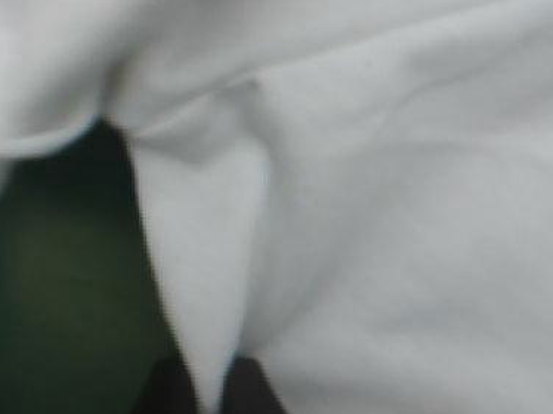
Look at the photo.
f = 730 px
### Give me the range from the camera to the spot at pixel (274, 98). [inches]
4.5 in

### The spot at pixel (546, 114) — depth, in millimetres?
118 mm

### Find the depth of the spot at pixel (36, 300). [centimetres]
12.6 cm

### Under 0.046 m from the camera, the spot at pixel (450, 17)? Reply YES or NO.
NO

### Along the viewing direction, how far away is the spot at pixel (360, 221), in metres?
0.118 m

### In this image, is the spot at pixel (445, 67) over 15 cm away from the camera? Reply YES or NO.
NO

